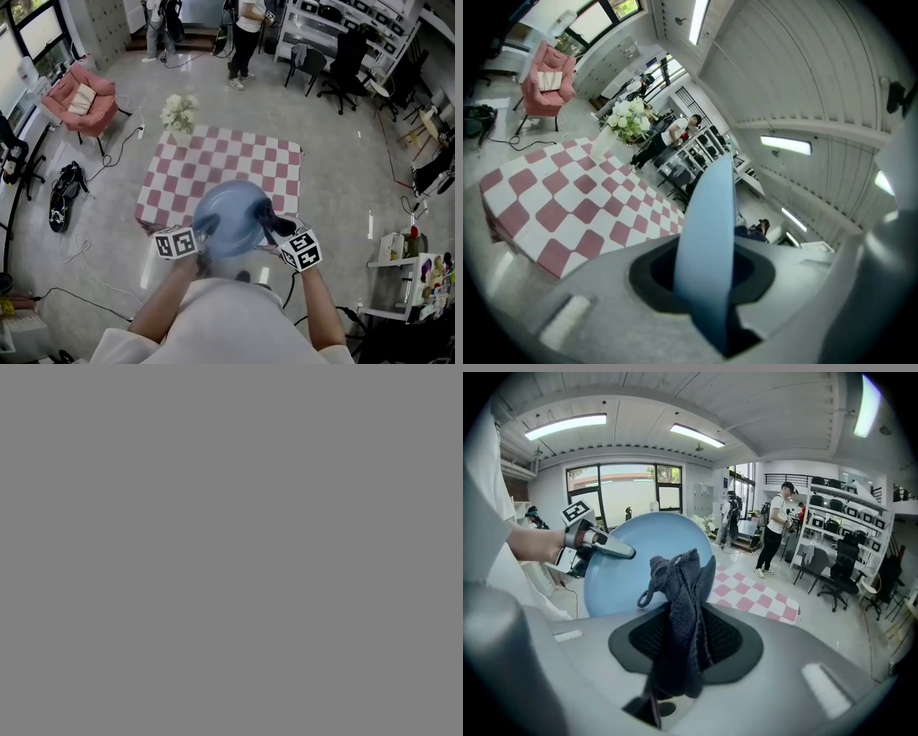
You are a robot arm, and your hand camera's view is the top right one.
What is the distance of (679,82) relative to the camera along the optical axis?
179.06 inches

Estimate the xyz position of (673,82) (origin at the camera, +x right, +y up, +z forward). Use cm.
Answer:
(-118.9, 522.2, 447.9)

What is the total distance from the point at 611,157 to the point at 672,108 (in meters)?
6.590

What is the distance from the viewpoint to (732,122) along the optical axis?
310.8 cm

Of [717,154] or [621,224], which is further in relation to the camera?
[717,154]

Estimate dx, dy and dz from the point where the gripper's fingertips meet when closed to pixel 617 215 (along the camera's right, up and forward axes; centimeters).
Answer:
(-30.9, -7.9, 23.8)

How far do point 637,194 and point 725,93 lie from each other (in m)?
3.290

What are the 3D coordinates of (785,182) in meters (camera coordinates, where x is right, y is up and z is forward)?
(2.760, -0.053, 2.731)

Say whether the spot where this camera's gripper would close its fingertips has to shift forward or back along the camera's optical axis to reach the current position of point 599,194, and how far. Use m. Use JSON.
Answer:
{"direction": "forward", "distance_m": 0.219}

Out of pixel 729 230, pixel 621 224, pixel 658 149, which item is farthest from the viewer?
pixel 658 149

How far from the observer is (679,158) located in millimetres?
2809

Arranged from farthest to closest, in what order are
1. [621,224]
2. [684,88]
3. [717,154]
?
[684,88] > [717,154] > [621,224]

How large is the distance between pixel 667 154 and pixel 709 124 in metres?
1.434

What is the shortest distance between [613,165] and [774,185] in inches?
176.34

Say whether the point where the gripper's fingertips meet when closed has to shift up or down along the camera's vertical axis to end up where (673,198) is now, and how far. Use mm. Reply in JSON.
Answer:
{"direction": "down", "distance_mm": 379}

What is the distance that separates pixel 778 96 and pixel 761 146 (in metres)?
1.748

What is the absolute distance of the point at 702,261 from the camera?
2.66 inches

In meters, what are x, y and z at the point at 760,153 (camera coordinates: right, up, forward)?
(2.134, 0.902, 3.156)

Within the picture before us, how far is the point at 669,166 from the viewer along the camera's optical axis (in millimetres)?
2839

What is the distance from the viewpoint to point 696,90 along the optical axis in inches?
192.38

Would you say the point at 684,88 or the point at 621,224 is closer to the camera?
the point at 621,224

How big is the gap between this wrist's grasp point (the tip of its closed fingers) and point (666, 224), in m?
0.524

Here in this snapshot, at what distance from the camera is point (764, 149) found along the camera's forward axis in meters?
2.842

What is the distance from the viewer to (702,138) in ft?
9.061

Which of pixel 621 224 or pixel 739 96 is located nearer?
pixel 621 224

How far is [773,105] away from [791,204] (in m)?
3.403

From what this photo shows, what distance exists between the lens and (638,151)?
2594 millimetres
